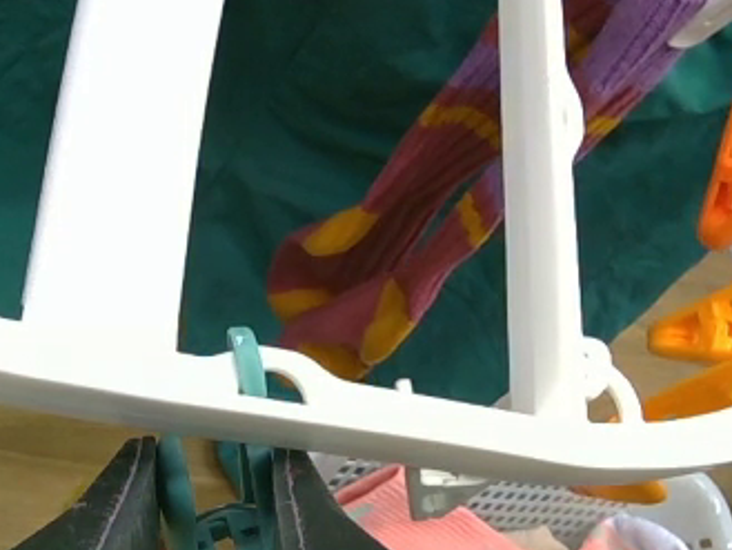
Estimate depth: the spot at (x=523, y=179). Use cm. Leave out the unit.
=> 17.3
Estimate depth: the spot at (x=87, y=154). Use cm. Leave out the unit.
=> 13.0
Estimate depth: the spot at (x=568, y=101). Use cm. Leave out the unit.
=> 18.0
